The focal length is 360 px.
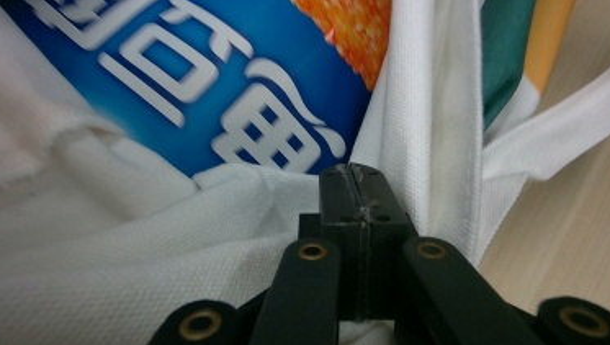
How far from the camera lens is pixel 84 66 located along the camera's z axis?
4.53 inches

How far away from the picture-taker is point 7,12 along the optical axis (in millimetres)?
122

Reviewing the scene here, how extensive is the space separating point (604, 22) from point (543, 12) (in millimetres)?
142

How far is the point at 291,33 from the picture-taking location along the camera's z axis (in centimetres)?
11.7

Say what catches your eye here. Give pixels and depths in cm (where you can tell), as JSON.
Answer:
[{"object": "white fabric", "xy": [97, 259]}, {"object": "packet", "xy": [187, 62], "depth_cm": 11.3}]

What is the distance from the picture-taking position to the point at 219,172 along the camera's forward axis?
96 mm

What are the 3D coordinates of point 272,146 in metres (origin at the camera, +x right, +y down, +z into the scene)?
(-0.010, -0.009, 0.116)

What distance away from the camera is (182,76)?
0.112m

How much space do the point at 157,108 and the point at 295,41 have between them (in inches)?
1.91

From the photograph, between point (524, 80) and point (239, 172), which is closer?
point (239, 172)

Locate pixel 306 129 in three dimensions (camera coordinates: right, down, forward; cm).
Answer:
(0.1, -1.5, 12.1)

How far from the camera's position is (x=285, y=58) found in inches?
4.57

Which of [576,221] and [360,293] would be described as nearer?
[360,293]

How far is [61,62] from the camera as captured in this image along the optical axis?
0.382ft

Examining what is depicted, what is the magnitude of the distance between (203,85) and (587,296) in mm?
188

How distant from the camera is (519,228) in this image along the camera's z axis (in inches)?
6.64
